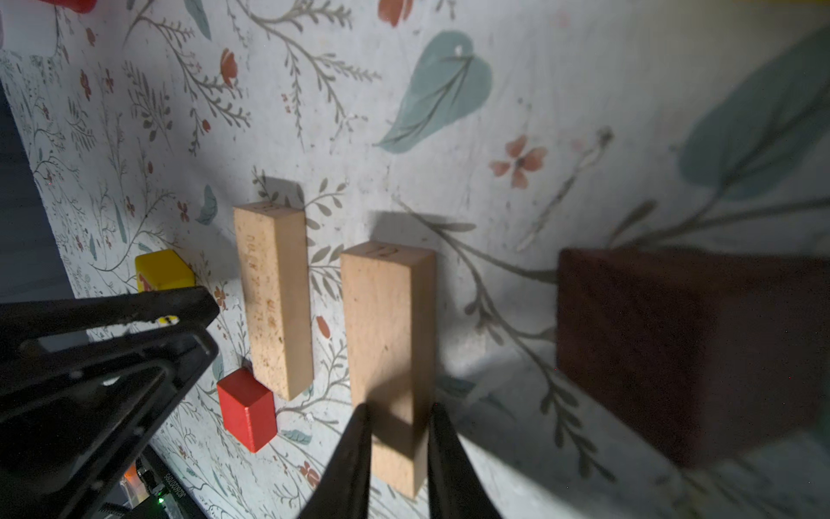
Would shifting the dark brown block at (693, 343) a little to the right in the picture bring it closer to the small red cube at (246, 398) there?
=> no
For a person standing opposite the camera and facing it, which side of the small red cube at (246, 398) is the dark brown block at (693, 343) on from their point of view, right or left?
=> left
